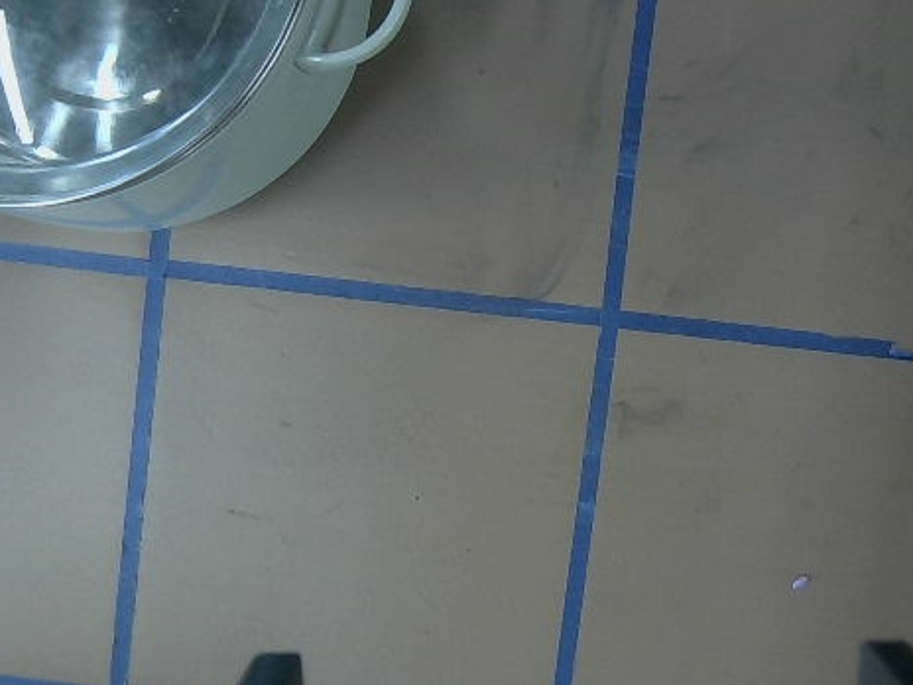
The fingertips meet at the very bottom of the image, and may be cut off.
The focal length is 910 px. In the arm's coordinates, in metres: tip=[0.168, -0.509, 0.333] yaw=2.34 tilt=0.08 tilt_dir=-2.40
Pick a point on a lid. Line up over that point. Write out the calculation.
Lid: at (61, 63)
Where the gripper would land: (529, 425)
Gap right in the image ≈ -0.206 m
Gap up in the image ≈ 0.174 m
Image right, in the arm's axes = (cos(yaw), sin(yaw)) = (cos(2.34), sin(2.34)) = (-0.696, 0.718)
Image up, in the arm's axes = (-sin(yaw), cos(yaw)) = (-0.718, -0.696)
Move = gap right × image right + gap up × image up = -0.206 × (-0.696, 0.718) + 0.174 × (-0.718, -0.696) = (0.018, -0.269) m
Goal = tip + move = (0.168, -0.509) + (0.018, -0.269) = (0.186, -0.778) m
Length of the move = √(0.018² + (-0.269)²) = 0.270 m
Lined up before the move (within 0.02 m)? 0.270 ≥ 0.02, so no
